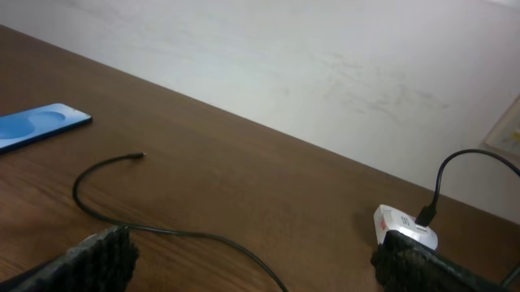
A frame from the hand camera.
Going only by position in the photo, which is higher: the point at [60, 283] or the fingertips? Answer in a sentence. The fingertips are higher in the photo.
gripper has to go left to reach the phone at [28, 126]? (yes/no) Yes.
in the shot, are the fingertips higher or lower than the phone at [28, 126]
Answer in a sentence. In the shot, the fingertips appear lower than the phone at [28, 126].
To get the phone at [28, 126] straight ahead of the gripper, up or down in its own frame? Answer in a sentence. In the gripper's own frame, the vertical direction toward the phone at [28, 126] is down.
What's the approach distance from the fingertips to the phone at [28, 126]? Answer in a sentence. For the fingertips to be even with the phone at [28, 126], the arm must advance 28.2 cm.
